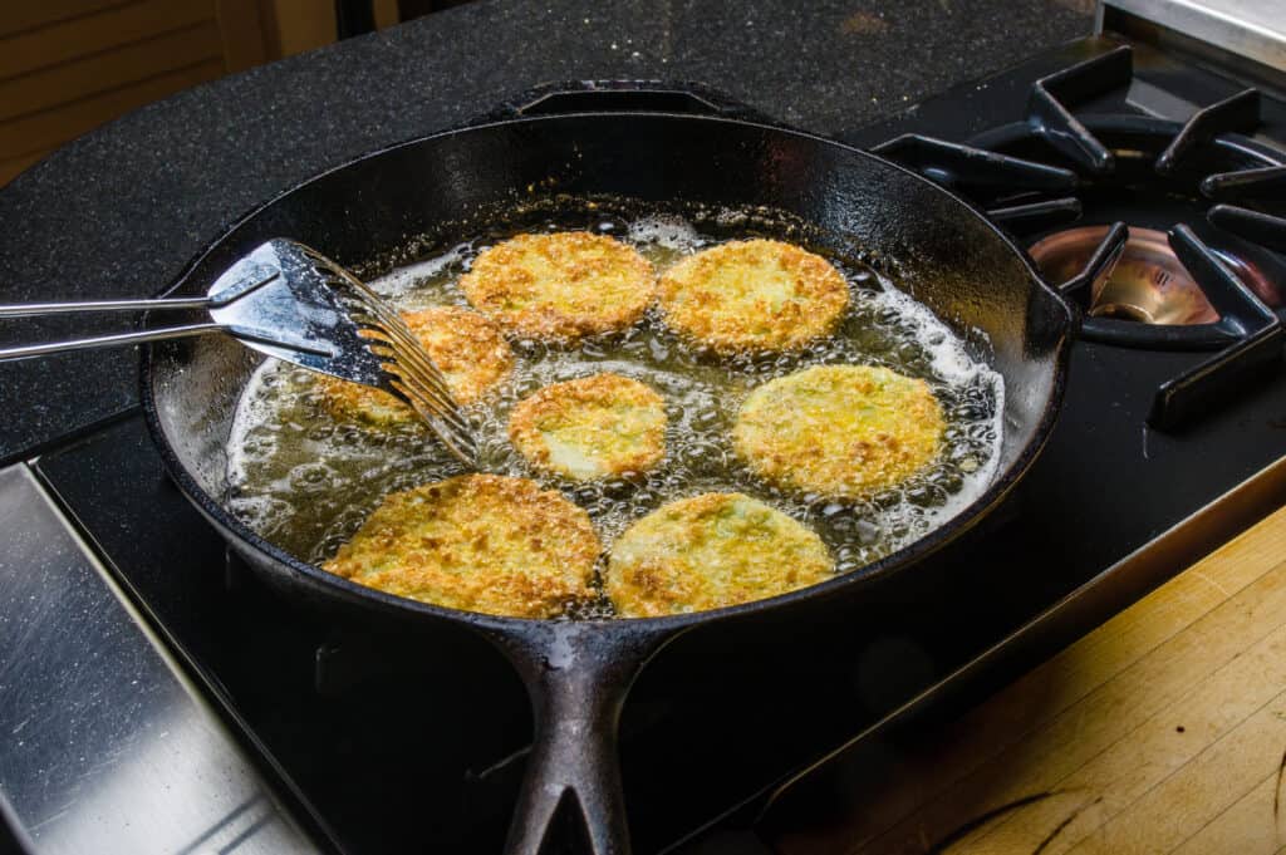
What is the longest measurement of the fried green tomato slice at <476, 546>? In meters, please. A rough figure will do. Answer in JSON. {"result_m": 0.09}
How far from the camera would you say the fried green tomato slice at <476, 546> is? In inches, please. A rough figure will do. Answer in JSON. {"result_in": 23}
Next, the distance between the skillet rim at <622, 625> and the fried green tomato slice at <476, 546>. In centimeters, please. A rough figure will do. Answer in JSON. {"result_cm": 13}
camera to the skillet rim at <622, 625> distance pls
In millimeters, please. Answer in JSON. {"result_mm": 460}
